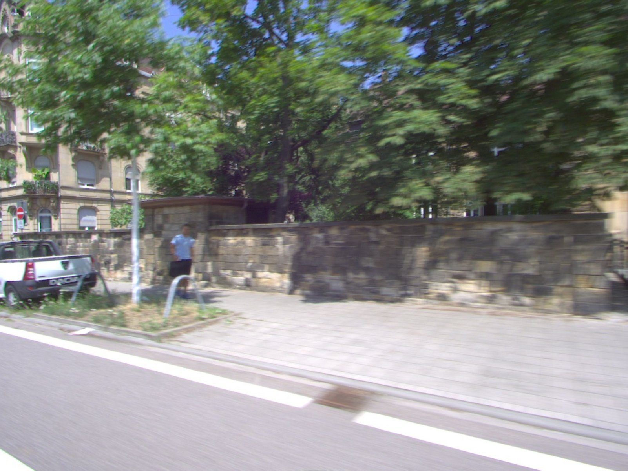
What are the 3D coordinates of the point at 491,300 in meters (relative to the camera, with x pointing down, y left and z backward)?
(1.19, -3.37, -7.26)

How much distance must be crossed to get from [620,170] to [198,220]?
9771mm

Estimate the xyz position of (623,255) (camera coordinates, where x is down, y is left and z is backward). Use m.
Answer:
(0.57, -9.20, -11.46)

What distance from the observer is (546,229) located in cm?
681

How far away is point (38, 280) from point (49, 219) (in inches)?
1041

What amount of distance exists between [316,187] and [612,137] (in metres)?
20.4

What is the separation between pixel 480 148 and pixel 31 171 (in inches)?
1310

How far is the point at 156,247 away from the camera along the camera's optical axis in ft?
40.9

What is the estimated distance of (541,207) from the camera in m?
12.4

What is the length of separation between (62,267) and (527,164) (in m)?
10.1

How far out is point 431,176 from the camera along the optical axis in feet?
24.7

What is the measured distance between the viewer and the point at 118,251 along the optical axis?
44.3ft

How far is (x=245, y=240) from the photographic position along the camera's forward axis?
34.4 feet

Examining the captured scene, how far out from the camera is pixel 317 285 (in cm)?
929

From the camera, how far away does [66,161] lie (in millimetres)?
30449

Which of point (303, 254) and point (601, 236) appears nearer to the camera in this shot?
point (601, 236)

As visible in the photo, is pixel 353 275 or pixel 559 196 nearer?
pixel 559 196

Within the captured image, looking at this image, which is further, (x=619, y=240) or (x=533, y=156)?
(x=619, y=240)

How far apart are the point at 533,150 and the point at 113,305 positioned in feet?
28.8

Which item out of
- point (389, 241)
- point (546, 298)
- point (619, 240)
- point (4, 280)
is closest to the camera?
point (546, 298)

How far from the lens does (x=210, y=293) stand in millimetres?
10176

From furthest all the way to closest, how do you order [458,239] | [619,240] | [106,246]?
[106,246], [619,240], [458,239]

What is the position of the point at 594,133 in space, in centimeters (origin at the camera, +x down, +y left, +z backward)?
(-153, -439, -606)
